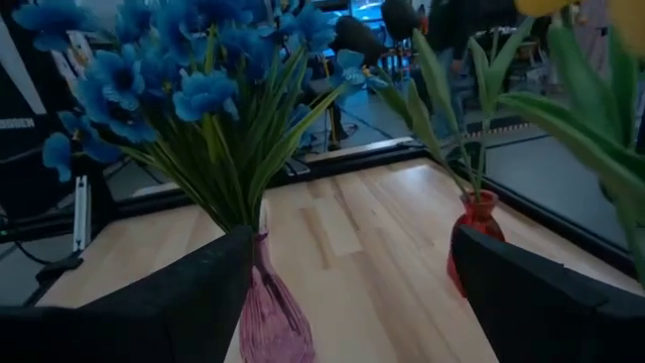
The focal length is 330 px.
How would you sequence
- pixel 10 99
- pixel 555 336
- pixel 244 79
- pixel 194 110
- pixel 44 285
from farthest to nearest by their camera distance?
pixel 10 99 → pixel 44 285 → pixel 244 79 → pixel 194 110 → pixel 555 336

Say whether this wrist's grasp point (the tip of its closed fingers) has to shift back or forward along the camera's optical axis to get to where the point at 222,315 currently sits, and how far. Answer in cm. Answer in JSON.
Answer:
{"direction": "back", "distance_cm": 2.8}

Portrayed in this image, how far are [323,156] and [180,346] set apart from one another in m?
0.771

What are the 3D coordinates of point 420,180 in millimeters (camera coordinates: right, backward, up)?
(188, -647, 4)

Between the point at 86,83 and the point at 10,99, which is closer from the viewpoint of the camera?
the point at 86,83

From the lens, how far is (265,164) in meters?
0.209

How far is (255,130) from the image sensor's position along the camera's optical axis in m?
0.201

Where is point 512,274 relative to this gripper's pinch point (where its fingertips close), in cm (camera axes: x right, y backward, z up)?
(3.3, 3.3, -0.3)

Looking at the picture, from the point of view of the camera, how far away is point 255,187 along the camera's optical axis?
21.1 centimetres

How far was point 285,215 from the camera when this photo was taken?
23.50 inches

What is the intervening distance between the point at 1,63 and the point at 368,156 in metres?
3.521

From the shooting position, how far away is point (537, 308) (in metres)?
0.069

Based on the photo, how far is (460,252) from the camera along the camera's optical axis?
0.332 feet

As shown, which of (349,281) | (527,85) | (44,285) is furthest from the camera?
(527,85)

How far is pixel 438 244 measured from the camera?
1.489 ft

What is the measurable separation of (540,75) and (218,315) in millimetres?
5134

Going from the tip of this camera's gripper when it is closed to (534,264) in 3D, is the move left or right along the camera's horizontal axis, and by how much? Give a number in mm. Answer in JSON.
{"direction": "right", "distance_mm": 38}

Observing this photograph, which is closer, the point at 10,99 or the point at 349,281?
the point at 349,281

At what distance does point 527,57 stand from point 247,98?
16.459 ft

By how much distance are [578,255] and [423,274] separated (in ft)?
0.614

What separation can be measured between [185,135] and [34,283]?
0.519 meters

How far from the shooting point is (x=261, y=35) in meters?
0.192

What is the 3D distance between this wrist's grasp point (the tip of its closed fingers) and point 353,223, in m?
0.433

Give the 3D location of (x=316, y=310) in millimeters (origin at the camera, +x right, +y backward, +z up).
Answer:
(-10, -372, -145)

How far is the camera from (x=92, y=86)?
0.551 ft

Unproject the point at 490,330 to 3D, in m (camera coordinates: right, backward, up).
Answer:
(0.044, -0.086, -0.039)
